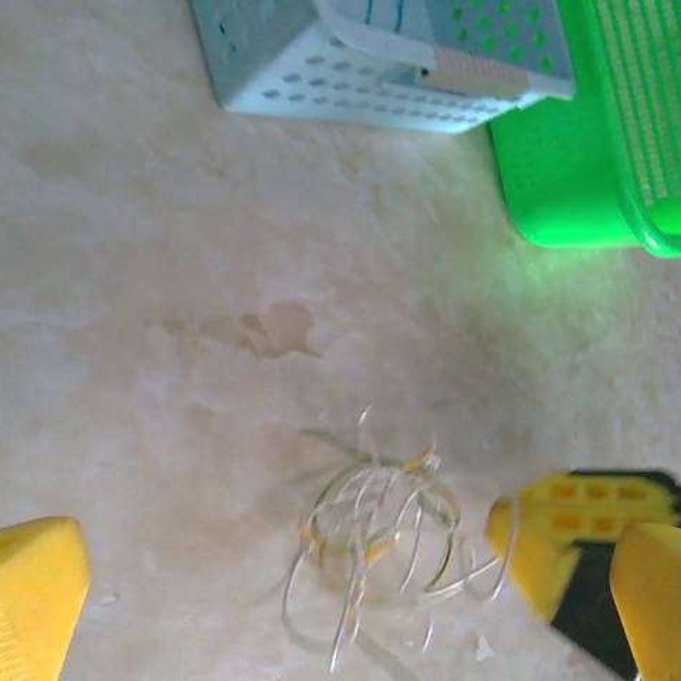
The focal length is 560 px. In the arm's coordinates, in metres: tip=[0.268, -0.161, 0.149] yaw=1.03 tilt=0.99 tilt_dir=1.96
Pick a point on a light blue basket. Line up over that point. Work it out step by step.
Light blue basket: at (429, 64)
Going straight down, the gripper lands at: (83, 522)
Error right in the image ≈ 0.083 m
Error up in the image ≈ 0.182 m
Image right, in the arm's axes = (cos(yaw), sin(yaw)) = (cos(1.03), sin(1.03)) = (0.515, 0.857)
Image up, in the arm's axes = (-sin(yaw), cos(yaw)) = (-0.857, 0.515)
Move = error right × image right + error up × image up = 0.083 × (0.515, 0.857) + 0.182 × (-0.857, 0.515) = (-0.113, 0.165) m
Target = tip + move = (0.268, -0.161) + (-0.113, 0.165) = (0.155, 0.004) m
Length of the move = √((-0.113)² + 0.165²) = 0.200 m
Lined up already (within 0.02 m)? 0.200 ≥ 0.02, so no
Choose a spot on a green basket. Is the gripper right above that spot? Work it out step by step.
Green basket: at (620, 166)
Going straight down, the gripper lands at: (83, 522)
Error right in the image ≈ 0.228 m
Error up in the image ≈ 0.192 m
Image right, in the arm's axes = (cos(yaw), sin(yaw)) = (cos(1.03), sin(1.03)) = (0.515, 0.857)
Image up, in the arm's axes = (-sin(yaw), cos(yaw)) = (-0.857, 0.515)
Move = error right × image right + error up × image up = 0.228 × (0.515, 0.857) + 0.192 × (-0.857, 0.515) = (-0.047, 0.294) m
Target = tip + move = (0.268, -0.161) + (-0.047, 0.294) = (0.221, 0.133) m
Length of the move = √((-0.047)² + 0.294²) = 0.298 m
Lined up (within 0.02 m)? 0.298 ≥ 0.02, so no
